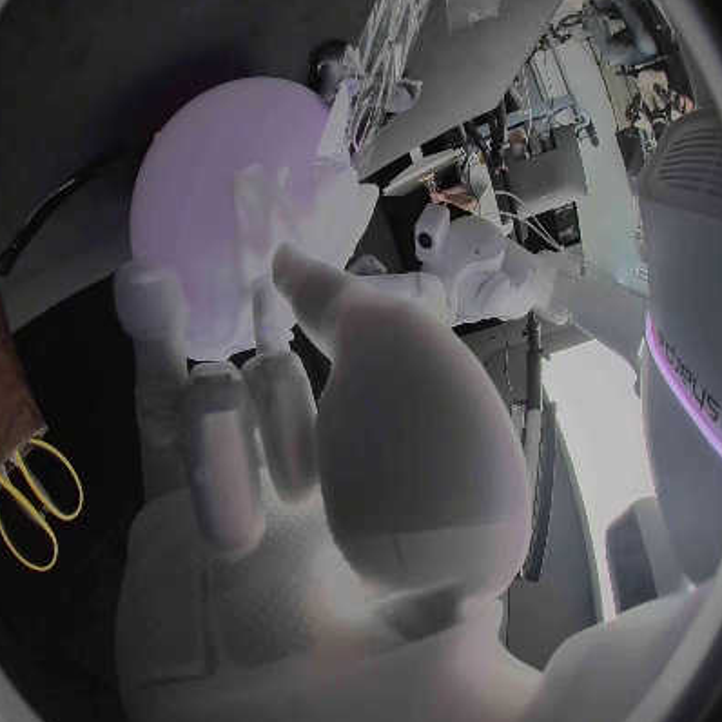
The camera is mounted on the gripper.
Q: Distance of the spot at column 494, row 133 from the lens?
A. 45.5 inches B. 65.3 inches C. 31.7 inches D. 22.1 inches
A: D
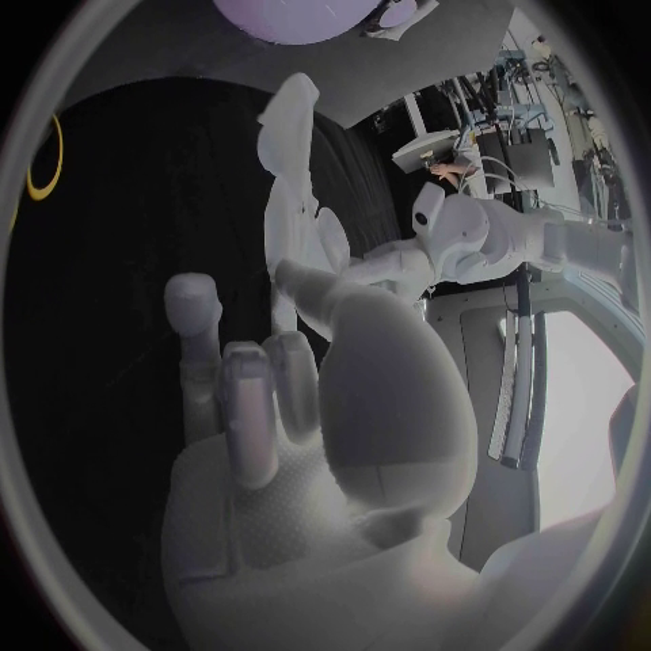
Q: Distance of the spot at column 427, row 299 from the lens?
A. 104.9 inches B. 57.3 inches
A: A
